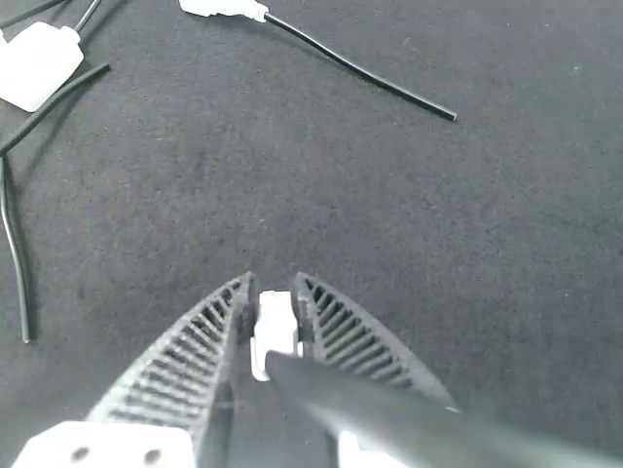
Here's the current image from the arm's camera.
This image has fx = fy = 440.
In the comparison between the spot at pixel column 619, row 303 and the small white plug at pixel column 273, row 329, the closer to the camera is the small white plug at pixel column 273, row 329.
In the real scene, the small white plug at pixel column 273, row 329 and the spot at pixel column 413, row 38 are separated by 8.8 in, point to point.
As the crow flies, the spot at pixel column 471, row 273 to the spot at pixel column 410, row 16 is 6.7 in.
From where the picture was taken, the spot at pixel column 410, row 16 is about 11.0 in away.
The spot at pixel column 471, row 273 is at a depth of 8.4 in.
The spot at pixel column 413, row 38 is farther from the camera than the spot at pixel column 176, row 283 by 2.4 in.
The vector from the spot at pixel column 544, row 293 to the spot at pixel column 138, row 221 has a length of 7.9 in.
